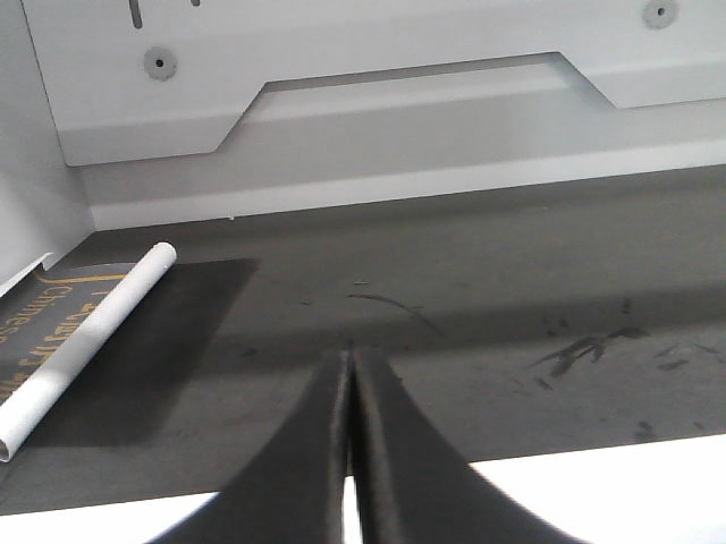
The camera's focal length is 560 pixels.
[INFO] closest between the spot at 638,337 and the spot at 397,145: spot at 638,337
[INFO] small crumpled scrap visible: False.
[INFO] farthest of the spot at 385,245 and the spot at 304,289: spot at 385,245
[INFO] dark counter visible: True.
